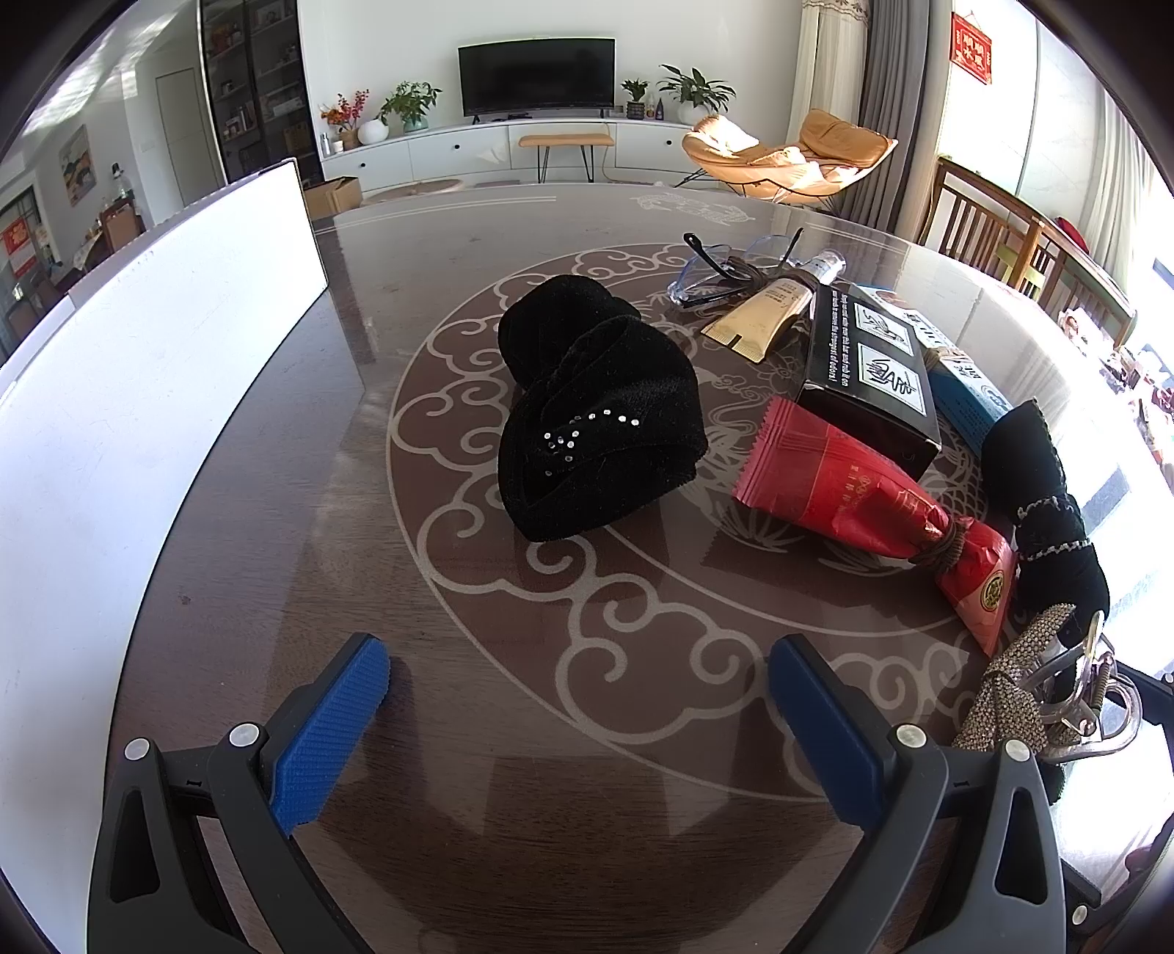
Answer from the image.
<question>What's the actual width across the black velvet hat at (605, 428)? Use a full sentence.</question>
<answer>The real-world width of the black velvet hat at (605, 428) is close to 5 cm.</answer>
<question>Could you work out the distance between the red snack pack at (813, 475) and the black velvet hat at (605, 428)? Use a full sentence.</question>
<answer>The direct distance between the red snack pack at (813, 475) and the black velvet hat at (605, 428) works out to 6 cm.</answer>
